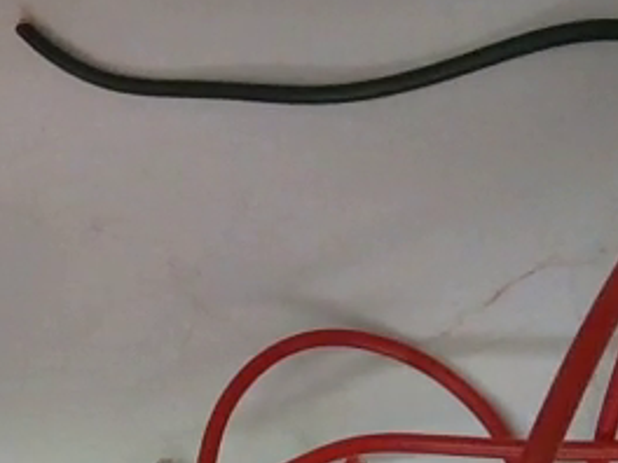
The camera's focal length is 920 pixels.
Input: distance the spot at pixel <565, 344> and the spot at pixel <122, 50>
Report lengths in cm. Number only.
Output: 9.6
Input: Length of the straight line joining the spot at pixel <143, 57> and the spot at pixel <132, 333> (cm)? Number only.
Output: 5.6
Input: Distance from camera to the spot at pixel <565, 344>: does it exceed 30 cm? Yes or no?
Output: no
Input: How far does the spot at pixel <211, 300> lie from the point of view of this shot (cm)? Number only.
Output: 17.9
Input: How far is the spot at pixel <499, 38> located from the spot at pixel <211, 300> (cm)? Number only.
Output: 7.2
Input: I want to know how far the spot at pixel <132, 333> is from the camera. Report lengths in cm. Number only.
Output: 18.8
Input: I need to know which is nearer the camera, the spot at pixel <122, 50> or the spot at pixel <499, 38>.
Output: spot at pixel <499, 38>
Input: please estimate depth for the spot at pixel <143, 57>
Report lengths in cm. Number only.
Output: 17.1
